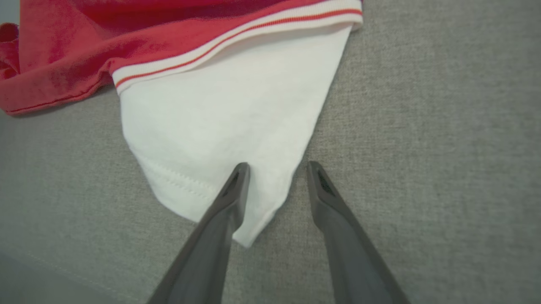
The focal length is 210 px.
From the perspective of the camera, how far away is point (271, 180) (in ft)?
0.333

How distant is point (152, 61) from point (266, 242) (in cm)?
13.4

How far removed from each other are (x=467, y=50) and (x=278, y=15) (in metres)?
0.093

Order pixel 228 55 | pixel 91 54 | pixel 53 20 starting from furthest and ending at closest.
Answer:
pixel 53 20
pixel 91 54
pixel 228 55

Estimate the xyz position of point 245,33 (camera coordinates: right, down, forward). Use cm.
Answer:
(-1.4, -6.6, 11.7)

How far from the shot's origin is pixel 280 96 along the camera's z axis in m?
0.109

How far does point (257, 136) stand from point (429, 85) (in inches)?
3.20

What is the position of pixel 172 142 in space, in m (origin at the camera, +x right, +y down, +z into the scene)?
(-0.051, -0.005, 0.110)

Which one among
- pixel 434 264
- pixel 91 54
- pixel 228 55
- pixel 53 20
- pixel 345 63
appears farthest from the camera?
pixel 53 20

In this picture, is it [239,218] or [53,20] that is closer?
[239,218]

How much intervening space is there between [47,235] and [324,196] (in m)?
0.214

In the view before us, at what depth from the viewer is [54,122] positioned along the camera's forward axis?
0.598ft

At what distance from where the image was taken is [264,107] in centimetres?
11.0

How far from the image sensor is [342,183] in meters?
0.091

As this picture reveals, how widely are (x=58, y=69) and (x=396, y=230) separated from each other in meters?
0.247

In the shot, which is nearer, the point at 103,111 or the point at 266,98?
the point at 266,98

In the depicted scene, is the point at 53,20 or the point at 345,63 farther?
the point at 53,20

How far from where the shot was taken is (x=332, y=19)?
10.6 cm

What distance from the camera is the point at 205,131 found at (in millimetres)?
112

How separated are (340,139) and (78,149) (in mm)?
191

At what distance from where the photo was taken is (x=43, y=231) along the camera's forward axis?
0.156 metres

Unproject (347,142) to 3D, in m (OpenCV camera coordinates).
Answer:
(0.035, -0.004, 0.095)

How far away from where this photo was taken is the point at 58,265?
0.477 ft
